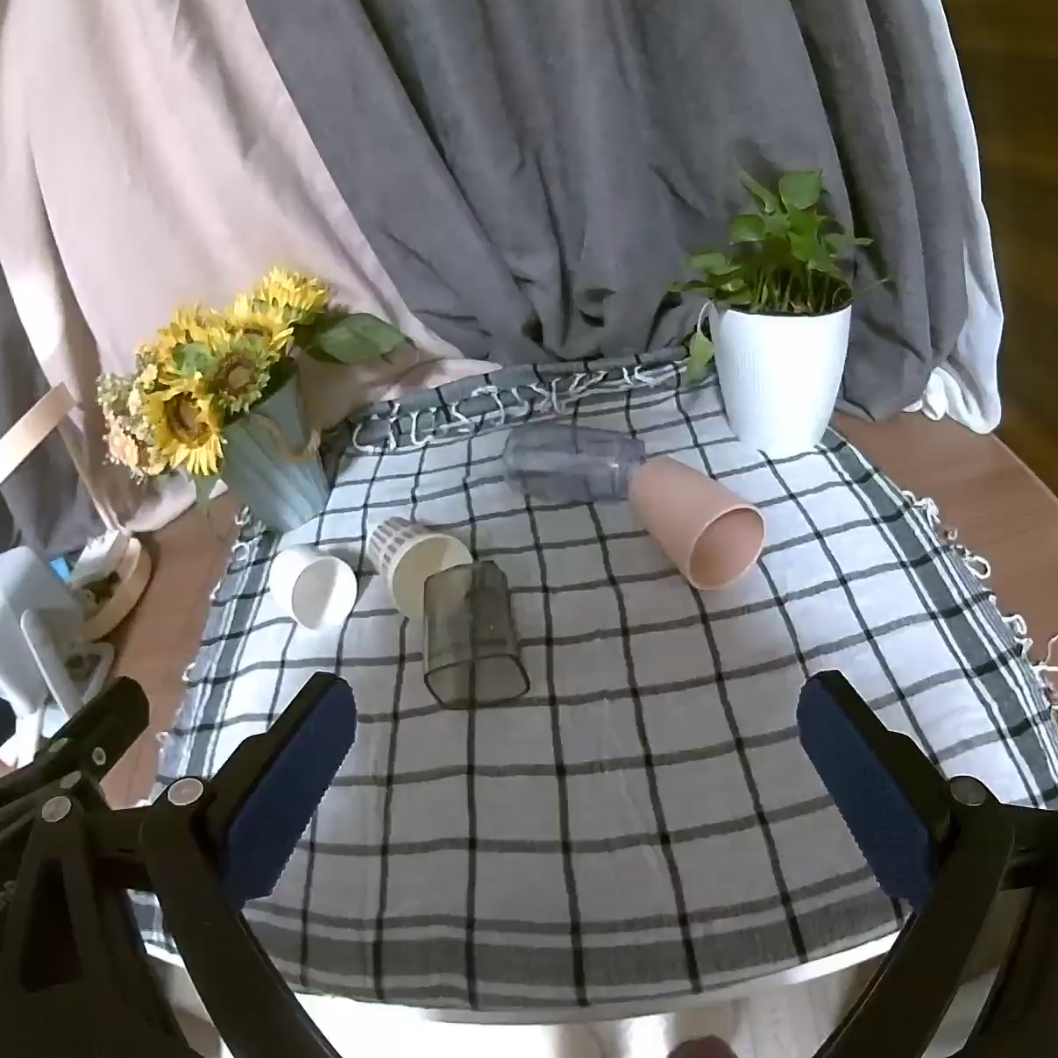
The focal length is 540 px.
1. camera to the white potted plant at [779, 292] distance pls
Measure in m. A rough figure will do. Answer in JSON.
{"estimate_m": 0.44}
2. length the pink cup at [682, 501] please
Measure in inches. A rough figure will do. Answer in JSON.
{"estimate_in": 5}
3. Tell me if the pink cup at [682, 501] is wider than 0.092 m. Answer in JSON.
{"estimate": false}
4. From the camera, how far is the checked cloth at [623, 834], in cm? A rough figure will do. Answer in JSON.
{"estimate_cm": 27}
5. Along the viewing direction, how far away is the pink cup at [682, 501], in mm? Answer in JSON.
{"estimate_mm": 385}
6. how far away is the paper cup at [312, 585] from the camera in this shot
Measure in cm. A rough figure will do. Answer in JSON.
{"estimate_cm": 42}
